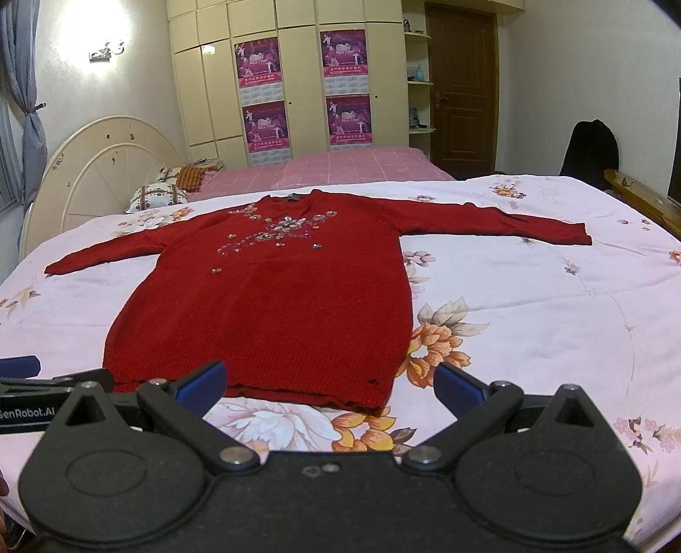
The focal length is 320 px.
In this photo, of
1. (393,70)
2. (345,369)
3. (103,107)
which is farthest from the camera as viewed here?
(393,70)

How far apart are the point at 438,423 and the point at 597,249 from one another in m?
0.494

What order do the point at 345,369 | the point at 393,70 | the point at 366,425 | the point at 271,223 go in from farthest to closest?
the point at 393,70 → the point at 271,223 → the point at 345,369 → the point at 366,425

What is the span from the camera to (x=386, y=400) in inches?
10.40

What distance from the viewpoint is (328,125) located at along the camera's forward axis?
2.659 m

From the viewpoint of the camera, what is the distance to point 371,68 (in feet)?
7.773

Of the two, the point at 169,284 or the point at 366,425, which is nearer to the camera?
the point at 366,425

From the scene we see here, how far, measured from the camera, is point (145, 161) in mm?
1880

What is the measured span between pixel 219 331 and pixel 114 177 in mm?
1854

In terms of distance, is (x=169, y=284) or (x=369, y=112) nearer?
(x=169, y=284)

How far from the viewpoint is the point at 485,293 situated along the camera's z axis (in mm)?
394

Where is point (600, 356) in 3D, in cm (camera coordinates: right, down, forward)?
(30.7, 8.9, 27.4)

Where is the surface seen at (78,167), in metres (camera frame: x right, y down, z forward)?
(-1.396, -0.608, 1.208)

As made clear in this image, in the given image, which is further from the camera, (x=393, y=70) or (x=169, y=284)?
(x=393, y=70)

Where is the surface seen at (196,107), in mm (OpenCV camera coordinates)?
(-1315, -1582, 2435)

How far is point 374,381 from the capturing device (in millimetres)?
288

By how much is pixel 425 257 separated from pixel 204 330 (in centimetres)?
33.5

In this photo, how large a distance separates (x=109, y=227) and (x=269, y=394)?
0.801m

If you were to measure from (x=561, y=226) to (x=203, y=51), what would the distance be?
3002mm

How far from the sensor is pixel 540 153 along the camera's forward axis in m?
2.553

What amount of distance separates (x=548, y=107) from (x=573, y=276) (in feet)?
9.538

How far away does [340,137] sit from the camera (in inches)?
107.21

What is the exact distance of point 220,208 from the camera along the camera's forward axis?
2.443ft
